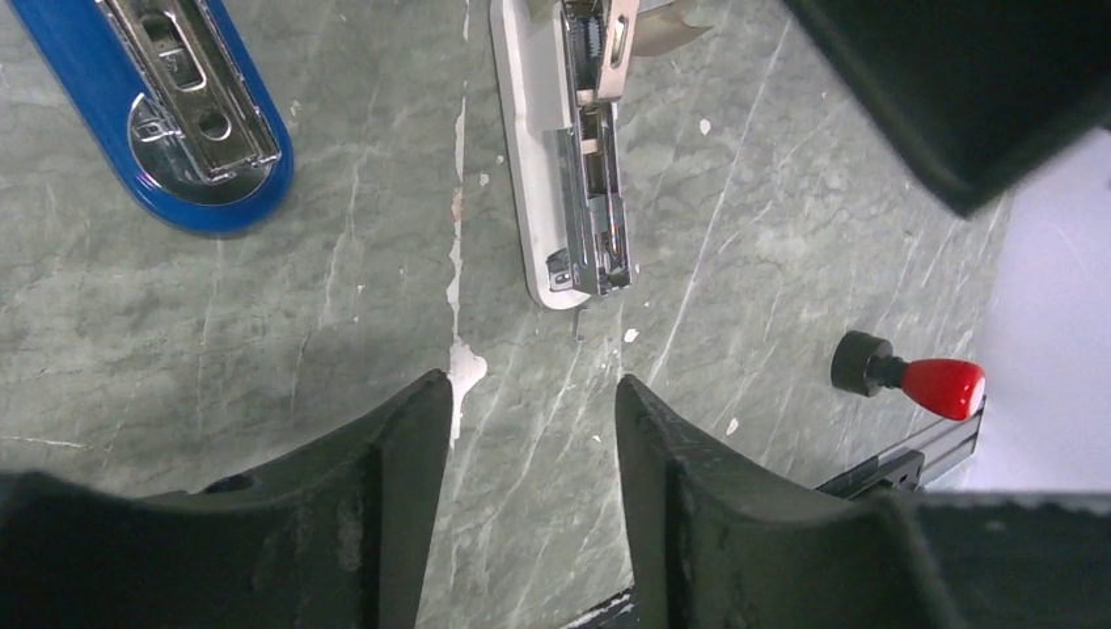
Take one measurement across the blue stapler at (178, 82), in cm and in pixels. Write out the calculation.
Actual size: about 3.7 cm
Edges: (94, 135), (242, 43)
Size in the image = sqrt((242 - 94)^2 + (135 - 43)^2) = 174 px
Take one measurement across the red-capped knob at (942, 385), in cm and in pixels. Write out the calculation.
Actual size: about 3.2 cm
Edges: (936, 413), (949, 359)
Size in the image = sqrt((949 - 936)^2 + (413 - 359)^2) = 56 px
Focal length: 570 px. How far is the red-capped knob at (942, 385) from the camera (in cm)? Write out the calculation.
Distance = focal length * actual size / size in the image = 570 * 3.2 / 56 = 32.6 cm
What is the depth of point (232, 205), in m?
0.133
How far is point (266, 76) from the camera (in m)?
0.139
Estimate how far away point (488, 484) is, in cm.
21.2
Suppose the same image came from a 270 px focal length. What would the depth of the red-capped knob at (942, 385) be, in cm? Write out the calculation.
Distance = focal length * actual size / size in the image = 270 * 3.2 / 56 = 15.4 cm
